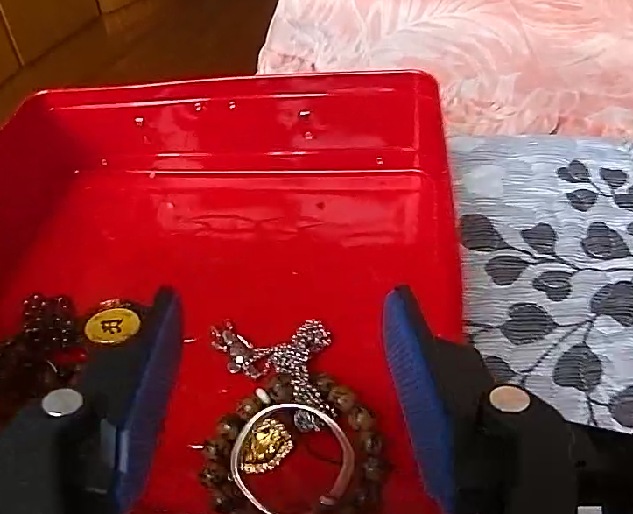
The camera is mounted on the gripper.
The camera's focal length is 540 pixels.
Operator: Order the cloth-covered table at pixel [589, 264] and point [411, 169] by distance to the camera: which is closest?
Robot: cloth-covered table at pixel [589, 264]
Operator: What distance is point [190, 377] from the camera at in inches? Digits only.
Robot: 9.3
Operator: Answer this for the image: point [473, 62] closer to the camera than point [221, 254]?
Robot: no
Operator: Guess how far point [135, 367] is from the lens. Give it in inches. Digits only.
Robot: 3.7
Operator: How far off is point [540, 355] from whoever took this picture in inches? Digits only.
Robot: 8.7
